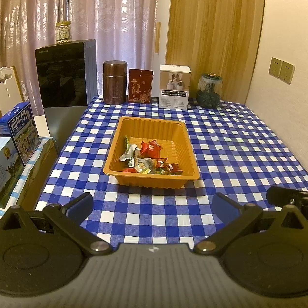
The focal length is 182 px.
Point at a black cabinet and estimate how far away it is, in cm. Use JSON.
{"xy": [65, 73], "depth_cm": 88.3}
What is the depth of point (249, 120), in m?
0.81
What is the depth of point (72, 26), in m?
1.30
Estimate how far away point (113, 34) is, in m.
1.43
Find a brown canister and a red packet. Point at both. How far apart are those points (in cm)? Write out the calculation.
Brown canister: pixel (114, 82), depth: about 77.0 cm
Red packet: pixel (140, 86), depth: about 80.2 cm
Gap in the image plane: about 11.7 cm
Depth gap = 80.2 - 77.0 = 3.2 cm
Total distance = sqrt(gap in the image plane^2 + depth gap^2) = sqrt(11.7^2 + 3.2^2) = 12.1 cm
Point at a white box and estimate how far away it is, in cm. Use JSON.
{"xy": [174, 86], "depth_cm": 77.1}
